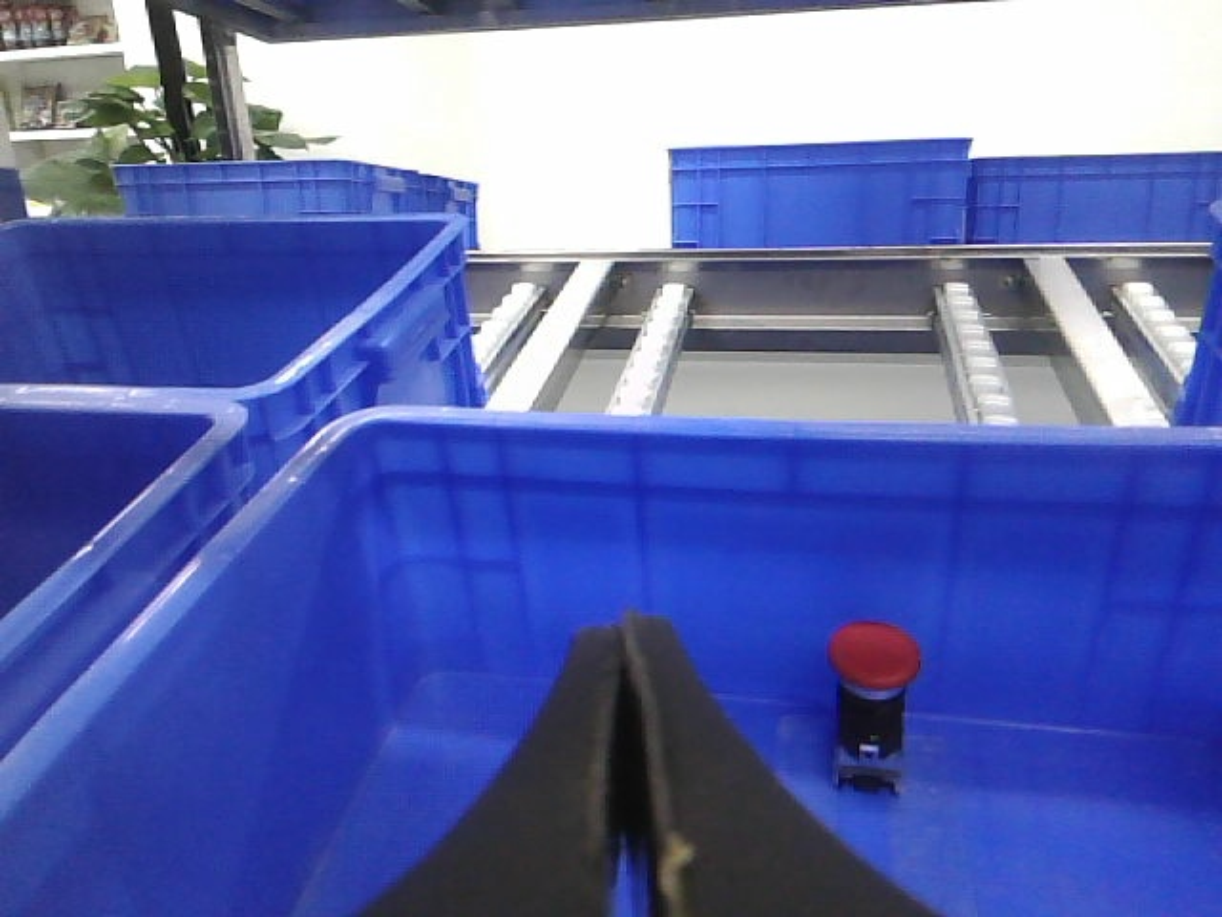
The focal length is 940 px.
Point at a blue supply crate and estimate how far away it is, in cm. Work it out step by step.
Pixel: (898, 191)
Edges: (673, 198), (965, 191)
Apparent size = sqrt((965 - 673)^2 + (198 - 191)^2) = 292 px
Actual size ≈ 43.6 cm
Distance from the camera = focal length * actual size / apparent size = 940 * 43.6 / 292 = 140.4 cm
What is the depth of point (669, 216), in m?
1.477
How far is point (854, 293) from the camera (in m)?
1.058
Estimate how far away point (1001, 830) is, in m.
0.409
